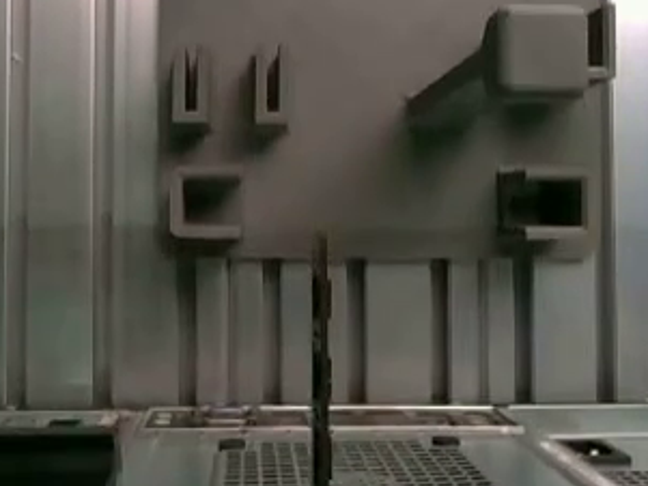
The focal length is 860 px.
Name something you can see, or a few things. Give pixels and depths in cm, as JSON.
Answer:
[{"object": "fixture plate", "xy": [382, 37], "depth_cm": 39.8}]

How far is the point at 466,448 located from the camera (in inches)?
12.89

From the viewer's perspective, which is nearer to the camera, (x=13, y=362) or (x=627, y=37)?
(x=13, y=362)

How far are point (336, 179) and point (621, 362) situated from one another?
16.2 cm

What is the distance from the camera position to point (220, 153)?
39.3cm

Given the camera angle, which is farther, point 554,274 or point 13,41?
point 554,274

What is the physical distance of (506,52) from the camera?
26.4 cm

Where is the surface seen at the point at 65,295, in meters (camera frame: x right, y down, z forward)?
(-0.120, 0.024, 0.393)

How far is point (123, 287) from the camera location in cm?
39.5

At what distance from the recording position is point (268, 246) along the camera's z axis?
39.5cm

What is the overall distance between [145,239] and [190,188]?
4.7 centimetres

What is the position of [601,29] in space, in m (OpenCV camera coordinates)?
(0.120, -0.093, 0.374)

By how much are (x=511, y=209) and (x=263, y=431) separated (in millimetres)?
150

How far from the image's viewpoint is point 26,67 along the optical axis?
0.390 meters

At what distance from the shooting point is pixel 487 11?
15.82 inches

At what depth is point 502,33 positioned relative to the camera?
0.265 m

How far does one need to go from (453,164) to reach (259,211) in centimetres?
9.3
